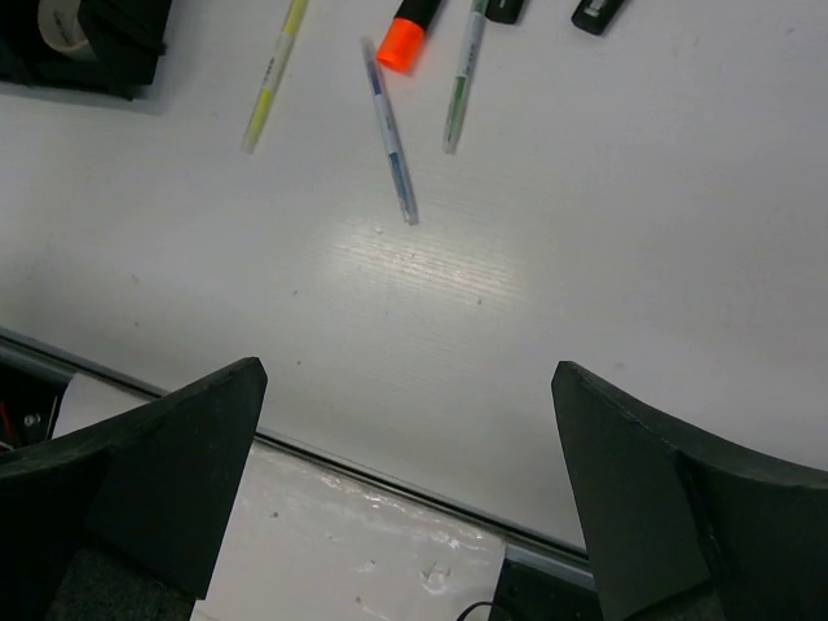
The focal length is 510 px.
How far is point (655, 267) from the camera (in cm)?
31.9
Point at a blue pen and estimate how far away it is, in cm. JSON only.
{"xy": [381, 97], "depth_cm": 37.7}
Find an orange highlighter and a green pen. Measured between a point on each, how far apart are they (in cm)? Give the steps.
Orange highlighter: at (404, 42), depth ≈ 36.8 cm
Green pen: at (472, 38), depth ≈ 36.0 cm
Offset across the image ≈ 4.9 cm
Depth offset = 36.8 - 36.0 = 0.8 cm
Straight-line distance = √(offset across the image² + depth offset²) = √(4.9² + 0.8²) = 5.0 cm
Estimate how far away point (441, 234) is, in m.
0.36
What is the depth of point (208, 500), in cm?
11.4
